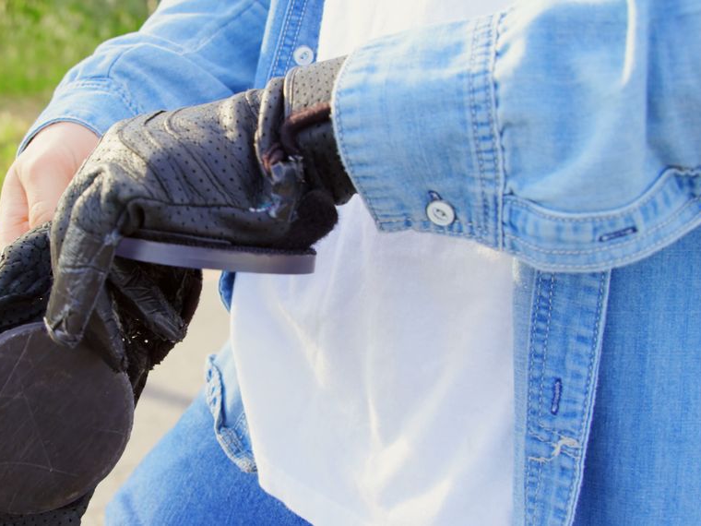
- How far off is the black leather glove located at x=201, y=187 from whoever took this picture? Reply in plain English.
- Looks like 0.775 m.
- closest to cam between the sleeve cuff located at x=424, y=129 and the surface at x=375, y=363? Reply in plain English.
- It looks like the sleeve cuff located at x=424, y=129 is nearer.
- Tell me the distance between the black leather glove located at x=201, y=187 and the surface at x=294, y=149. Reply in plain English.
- approx 0.053 m
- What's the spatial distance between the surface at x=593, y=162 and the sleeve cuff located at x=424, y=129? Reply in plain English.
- Roughly 0.084 m.
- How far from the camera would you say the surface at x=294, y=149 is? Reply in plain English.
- 0.778 m.
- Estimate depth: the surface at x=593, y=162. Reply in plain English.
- Estimated at 0.696 m.
